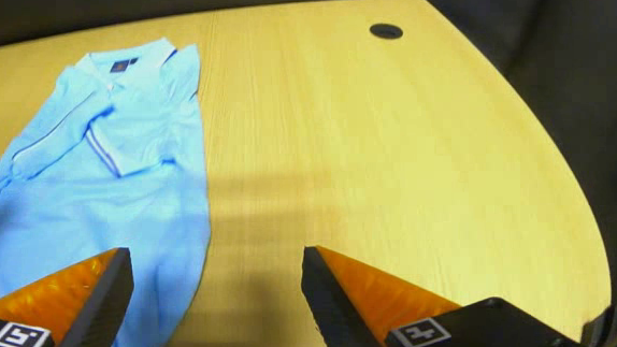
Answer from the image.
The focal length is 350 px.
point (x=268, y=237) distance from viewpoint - 11.3 inches
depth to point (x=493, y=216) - 11.7 inches
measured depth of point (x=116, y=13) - 20.1 inches
